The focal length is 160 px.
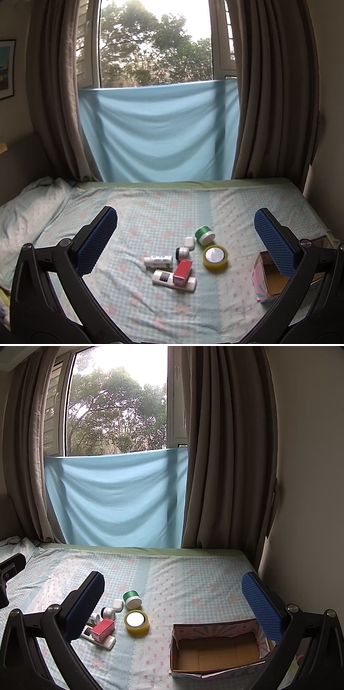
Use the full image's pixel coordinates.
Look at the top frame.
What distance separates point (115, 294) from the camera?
44.9 centimetres

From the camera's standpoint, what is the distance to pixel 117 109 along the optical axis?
3.552 ft

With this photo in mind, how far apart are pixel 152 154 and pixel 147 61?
2.311 ft

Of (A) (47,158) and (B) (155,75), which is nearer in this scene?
(B) (155,75)

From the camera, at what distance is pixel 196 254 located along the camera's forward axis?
1.932ft

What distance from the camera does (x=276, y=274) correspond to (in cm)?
41.3

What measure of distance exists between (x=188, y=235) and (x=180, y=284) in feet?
0.82

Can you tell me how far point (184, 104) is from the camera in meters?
1.03

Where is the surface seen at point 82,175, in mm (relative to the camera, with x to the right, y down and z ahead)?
(-683, 30, 1101)

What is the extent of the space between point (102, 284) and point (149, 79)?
1.24 m

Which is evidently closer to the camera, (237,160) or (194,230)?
(194,230)

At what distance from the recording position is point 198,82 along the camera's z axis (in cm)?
95.8

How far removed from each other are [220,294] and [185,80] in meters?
1.21

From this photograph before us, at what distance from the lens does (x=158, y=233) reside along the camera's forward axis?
70.9 cm

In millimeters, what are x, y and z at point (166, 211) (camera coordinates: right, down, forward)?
(-30, 207, 836)

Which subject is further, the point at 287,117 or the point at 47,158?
the point at 47,158

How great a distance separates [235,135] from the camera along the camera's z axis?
1057 millimetres

